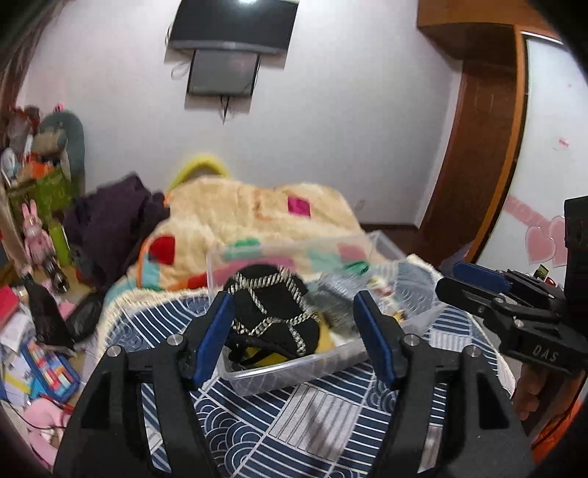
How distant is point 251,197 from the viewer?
2.396 ft

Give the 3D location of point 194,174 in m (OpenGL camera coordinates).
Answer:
(-0.649, 0.413, -1.322)

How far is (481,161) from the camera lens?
4.655 feet

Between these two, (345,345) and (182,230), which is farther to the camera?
(182,230)

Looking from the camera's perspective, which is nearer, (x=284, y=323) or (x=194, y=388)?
(x=194, y=388)

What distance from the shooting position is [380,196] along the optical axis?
195.0 cm

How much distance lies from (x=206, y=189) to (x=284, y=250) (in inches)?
20.76

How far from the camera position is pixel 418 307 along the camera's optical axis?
0.269m

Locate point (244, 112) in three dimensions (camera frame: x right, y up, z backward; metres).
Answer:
(-0.311, 0.788, -1.239)

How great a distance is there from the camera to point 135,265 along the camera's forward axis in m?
0.484

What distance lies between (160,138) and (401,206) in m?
2.190

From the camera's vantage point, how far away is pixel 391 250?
1.025ft

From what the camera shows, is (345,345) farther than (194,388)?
Yes

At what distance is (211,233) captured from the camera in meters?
0.606

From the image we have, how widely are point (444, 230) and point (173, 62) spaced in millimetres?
2636

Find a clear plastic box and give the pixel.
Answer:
(290, 371)

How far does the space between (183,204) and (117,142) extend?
100.1cm

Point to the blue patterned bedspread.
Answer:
(294, 434)

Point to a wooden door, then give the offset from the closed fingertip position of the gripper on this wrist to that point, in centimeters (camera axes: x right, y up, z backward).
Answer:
(473, 154), offset (165.9, 80.4, -136.0)

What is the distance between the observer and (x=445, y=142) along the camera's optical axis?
70.55 inches
